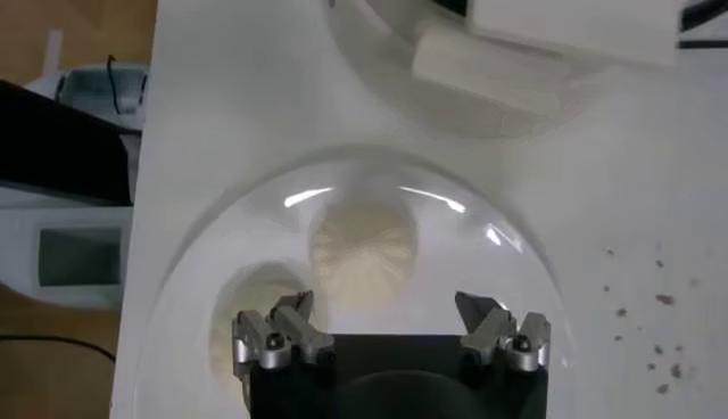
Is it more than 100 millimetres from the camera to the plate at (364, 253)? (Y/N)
Y.
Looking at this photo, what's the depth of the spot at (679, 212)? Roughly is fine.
328 millimetres.
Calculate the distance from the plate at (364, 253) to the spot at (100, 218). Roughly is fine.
767 millimetres.
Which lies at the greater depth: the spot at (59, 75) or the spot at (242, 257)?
The spot at (59, 75).
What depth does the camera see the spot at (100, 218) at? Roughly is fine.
798 millimetres.
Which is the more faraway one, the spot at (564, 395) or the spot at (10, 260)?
The spot at (10, 260).
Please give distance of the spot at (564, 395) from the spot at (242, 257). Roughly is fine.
271 millimetres.
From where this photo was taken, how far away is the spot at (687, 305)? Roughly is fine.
312 millimetres.
